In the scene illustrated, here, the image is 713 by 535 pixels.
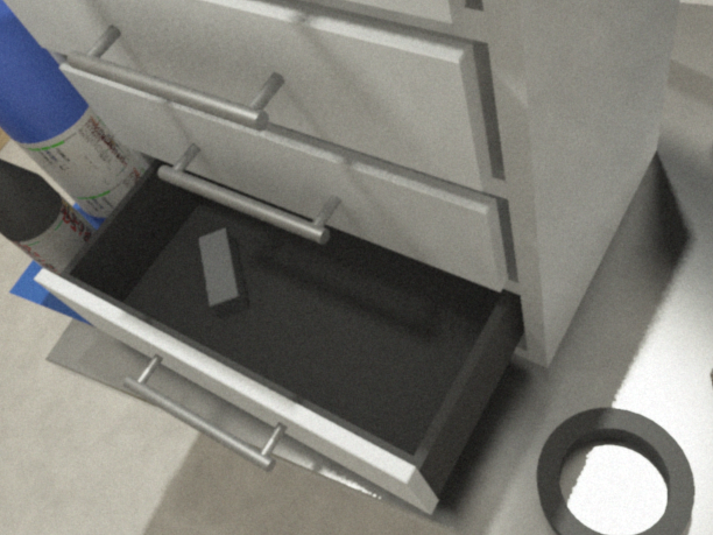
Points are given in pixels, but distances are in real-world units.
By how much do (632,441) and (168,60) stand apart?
0.424m

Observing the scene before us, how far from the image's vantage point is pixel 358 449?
1.517 feet

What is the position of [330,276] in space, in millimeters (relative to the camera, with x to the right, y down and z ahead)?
(-24, 9, 650)

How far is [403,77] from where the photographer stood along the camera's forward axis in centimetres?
33.1

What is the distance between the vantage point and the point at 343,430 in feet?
1.548

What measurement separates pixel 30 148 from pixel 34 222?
0.237 ft

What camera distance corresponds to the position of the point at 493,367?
531mm

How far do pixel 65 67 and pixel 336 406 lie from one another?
13.52 inches

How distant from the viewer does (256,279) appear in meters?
0.670

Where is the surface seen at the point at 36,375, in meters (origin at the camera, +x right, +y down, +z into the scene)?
(-0.667, 0.227, 1.509)

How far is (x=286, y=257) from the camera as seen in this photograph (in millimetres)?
675

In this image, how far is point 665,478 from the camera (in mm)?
499

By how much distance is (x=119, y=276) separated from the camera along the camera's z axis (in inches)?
26.88

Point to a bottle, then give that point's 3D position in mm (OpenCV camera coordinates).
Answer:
(12, 197), at (-287, -58, 606)
